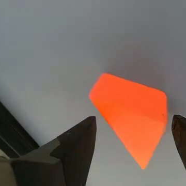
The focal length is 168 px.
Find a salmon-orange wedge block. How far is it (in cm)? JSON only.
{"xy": [132, 116], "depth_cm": 8.9}
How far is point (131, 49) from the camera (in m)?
0.100
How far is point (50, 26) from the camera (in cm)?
9.9
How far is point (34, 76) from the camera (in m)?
0.120
